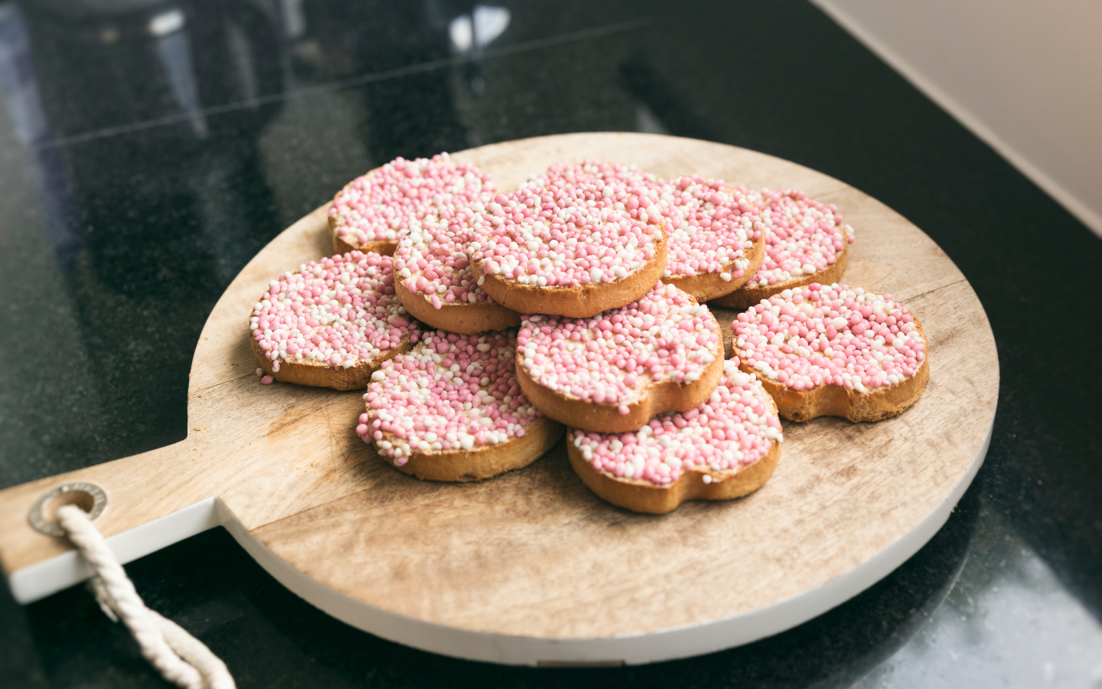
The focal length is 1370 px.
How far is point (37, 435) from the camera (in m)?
0.741
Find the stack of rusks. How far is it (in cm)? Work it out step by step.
Location: (585, 324)
Opposite edges: (255, 308), (921, 346)
Apparent size = sqrt((921 - 255)**2 + (346 - 308)**2) = 667 px
Actual size ~ 32.5 cm
Distance from the camera = focal length * actual size / apparent size = 1370 * 32.5 / 667 = 66.8 cm
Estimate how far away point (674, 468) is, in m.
0.613
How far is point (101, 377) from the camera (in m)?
0.781
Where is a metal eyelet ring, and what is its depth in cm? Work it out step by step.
Location: (59, 493)
Opposite edges: (30, 520), (102, 491)
Apparent size = sqrt((102 - 30)**2 + (520 - 491)**2) = 78 px
Actual size ~ 3.6 cm
Distance from the camera = focal length * actual size / apparent size = 1370 * 3.6 / 78 = 63.2 cm
